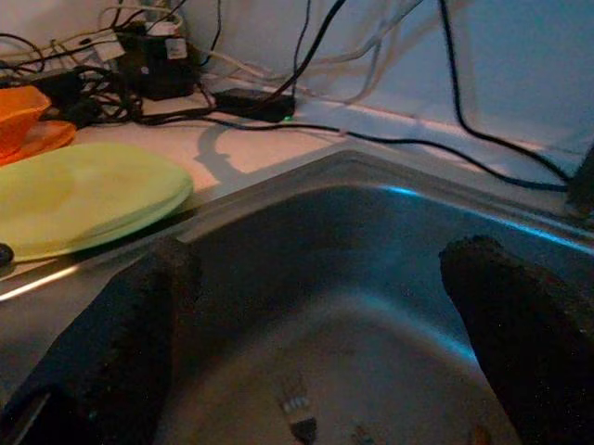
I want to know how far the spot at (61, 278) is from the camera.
266 millimeters, roughly.

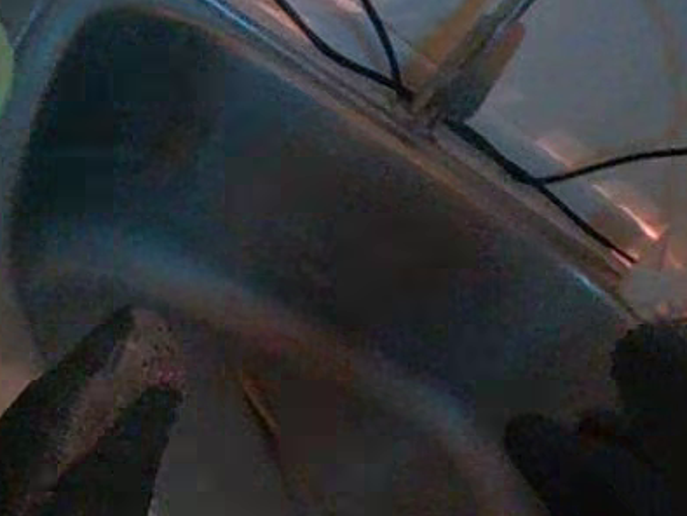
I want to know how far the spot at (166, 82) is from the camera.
388 millimeters, roughly.

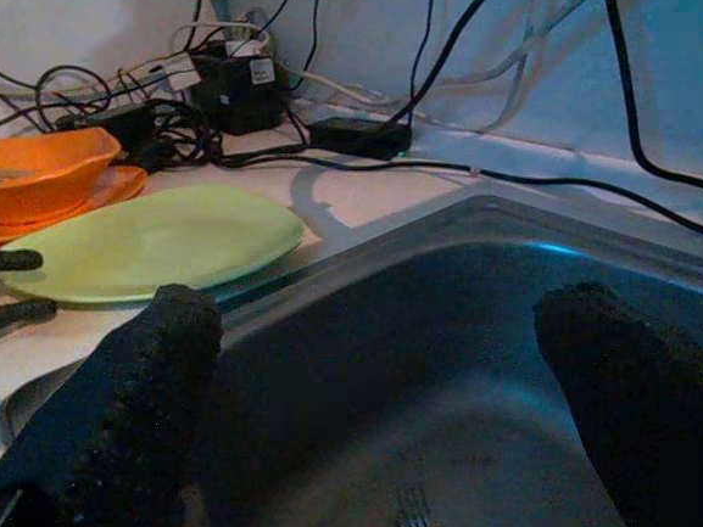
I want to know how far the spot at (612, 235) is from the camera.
396 millimeters, roughly.

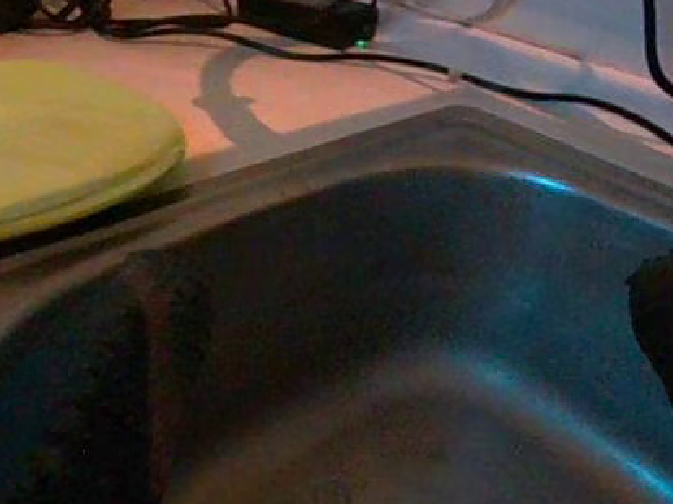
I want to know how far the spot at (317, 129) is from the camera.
442 millimeters, roughly.

